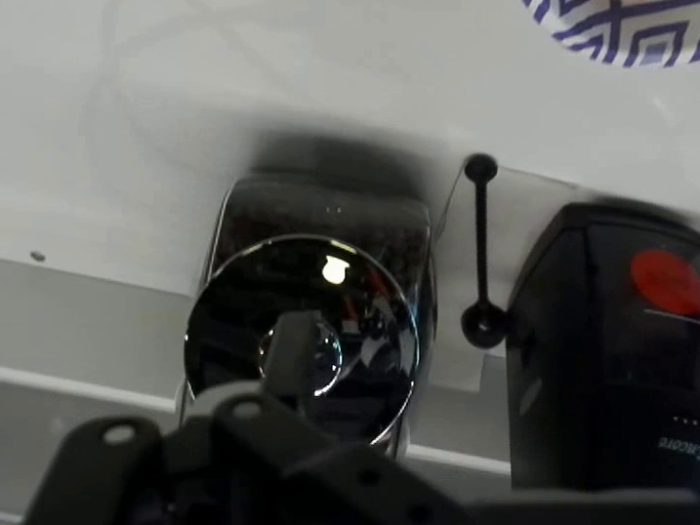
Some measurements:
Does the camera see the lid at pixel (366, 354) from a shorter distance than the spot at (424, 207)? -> yes
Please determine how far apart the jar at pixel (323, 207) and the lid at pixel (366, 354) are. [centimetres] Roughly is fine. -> 10 centimetres
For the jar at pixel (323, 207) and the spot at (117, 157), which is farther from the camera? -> the spot at (117, 157)
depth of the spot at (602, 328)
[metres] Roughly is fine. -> 0.42 metres
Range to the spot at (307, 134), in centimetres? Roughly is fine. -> 48 centimetres
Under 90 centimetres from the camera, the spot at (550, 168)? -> yes
